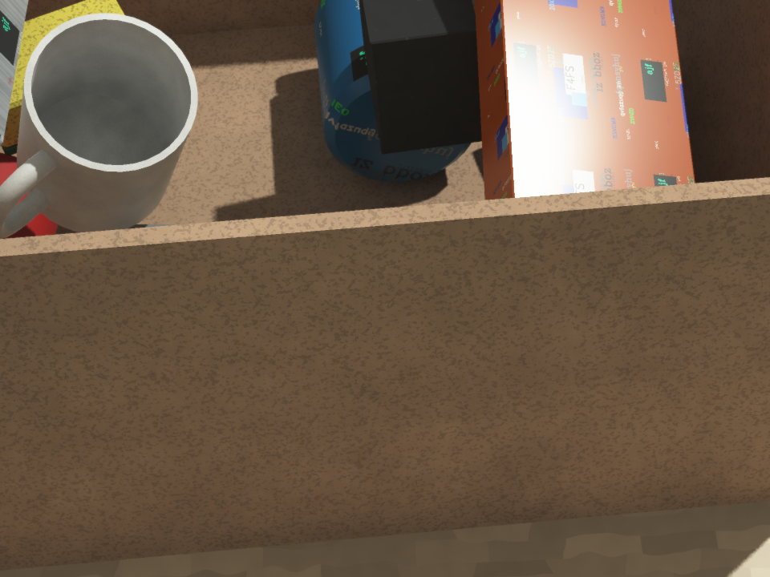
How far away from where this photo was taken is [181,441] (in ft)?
1.95

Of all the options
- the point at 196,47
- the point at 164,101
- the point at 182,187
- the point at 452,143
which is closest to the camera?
the point at 164,101

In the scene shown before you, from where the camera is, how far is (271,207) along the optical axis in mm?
810

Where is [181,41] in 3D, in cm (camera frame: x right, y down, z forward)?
(-13.5, -16.4, 91.1)

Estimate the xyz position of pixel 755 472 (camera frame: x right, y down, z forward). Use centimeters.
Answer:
(17.7, 8.8, 65.6)

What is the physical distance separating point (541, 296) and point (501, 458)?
114 millimetres

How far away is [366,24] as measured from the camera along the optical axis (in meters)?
0.66

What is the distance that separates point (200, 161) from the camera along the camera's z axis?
837 millimetres

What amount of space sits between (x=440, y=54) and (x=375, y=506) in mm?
218

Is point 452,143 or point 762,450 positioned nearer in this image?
point 762,450

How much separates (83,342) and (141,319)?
0.088 ft

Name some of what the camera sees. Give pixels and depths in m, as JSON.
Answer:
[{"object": "mug", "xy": [99, 117], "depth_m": 0.677}]

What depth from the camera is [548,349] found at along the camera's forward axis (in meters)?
0.57

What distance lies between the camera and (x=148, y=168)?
0.59 metres

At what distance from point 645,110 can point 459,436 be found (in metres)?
0.17

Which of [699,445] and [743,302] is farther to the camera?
[699,445]

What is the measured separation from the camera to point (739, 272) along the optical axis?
0.54 metres

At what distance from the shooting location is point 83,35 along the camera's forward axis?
612mm
